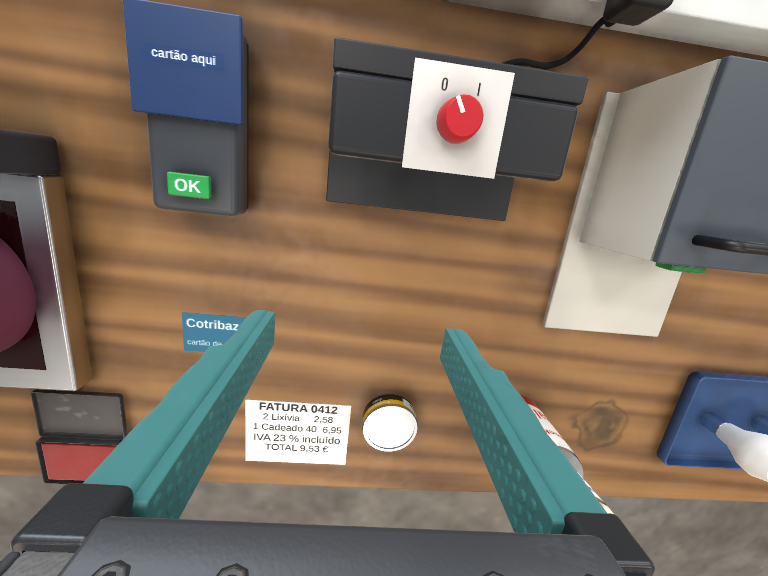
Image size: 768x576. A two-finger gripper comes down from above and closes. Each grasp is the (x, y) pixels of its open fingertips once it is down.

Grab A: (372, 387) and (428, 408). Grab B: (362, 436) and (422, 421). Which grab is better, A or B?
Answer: B

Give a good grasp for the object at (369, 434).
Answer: [[358, 421], [419, 413]]

